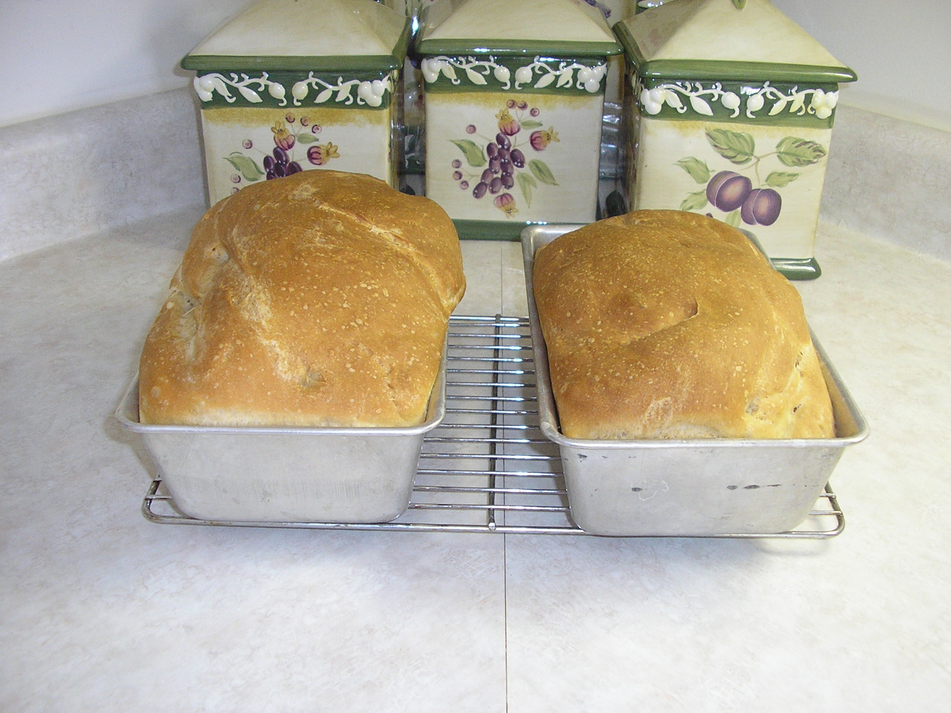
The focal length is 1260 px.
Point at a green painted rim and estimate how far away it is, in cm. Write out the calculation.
Location: (728, 68)
Edge pixels: (626, 54), (854, 81)
Span in pixels = sqrt((854 - 626)**2 + (81 - 54)**2) = 230 px
Real span ~ 13.1 cm
Depth = focal length * real span / span in pixels = 1260 * 13.1 / 230 = 71.8 cm
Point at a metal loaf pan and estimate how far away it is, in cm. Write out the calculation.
Location: (687, 464)
Edge pixels: (539, 416), (816, 498)
Span in pixels = sqrt((816 - 539)**2 + (498 - 416)**2) = 289 px
Real span ~ 12.0 cm
Depth = focal length * real span / span in pixels = 1260 * 12.0 / 289 = 52.3 cm
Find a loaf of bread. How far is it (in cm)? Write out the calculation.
Location: (304, 307)
Edge pixels: (139, 379), (459, 244)
Span in pixels = sqrt((459 - 139)**2 + (379 - 244)**2) = 347 px
Real span ~ 15.0 cm
Depth = focal length * real span / span in pixels = 1260 * 15.0 / 347 = 54.5 cm
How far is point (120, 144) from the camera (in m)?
0.81
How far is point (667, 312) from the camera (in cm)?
54.6
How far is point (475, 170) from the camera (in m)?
0.80
